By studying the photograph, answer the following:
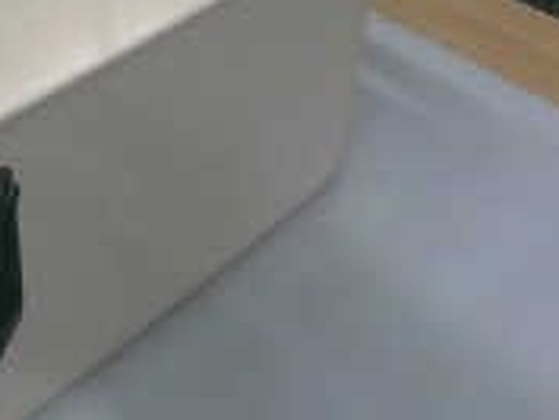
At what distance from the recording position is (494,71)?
1.357ft

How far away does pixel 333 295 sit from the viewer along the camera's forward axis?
0.966 feet

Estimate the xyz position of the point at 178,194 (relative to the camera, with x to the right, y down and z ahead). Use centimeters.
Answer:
(-3.4, -0.5, 22.8)

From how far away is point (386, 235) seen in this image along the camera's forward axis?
0.314 m

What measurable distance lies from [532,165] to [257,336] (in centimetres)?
16.1

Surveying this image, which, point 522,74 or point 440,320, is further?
point 522,74

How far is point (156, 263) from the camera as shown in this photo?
245 millimetres

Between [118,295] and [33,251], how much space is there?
55mm

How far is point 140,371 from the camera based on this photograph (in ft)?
0.892

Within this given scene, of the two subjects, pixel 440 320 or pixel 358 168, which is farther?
pixel 358 168

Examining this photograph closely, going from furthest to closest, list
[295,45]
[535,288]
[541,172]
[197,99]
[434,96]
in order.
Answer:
[434,96]
[541,172]
[535,288]
[295,45]
[197,99]

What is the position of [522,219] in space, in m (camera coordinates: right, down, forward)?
(0.110, 0.004, 0.320)

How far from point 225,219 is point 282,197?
3.6cm

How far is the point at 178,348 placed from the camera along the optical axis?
27.8 cm

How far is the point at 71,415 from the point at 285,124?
137mm

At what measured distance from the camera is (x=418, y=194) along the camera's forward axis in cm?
32.9

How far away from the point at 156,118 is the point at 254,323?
0.393ft

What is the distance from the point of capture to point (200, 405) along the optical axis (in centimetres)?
26.4

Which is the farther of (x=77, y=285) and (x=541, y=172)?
(x=541, y=172)

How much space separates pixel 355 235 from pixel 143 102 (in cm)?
15.3

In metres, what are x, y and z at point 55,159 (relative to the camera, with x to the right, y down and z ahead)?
(-0.058, -0.013, 0.173)

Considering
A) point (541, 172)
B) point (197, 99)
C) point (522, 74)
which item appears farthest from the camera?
point (522, 74)

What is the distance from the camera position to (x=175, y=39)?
17.7 centimetres
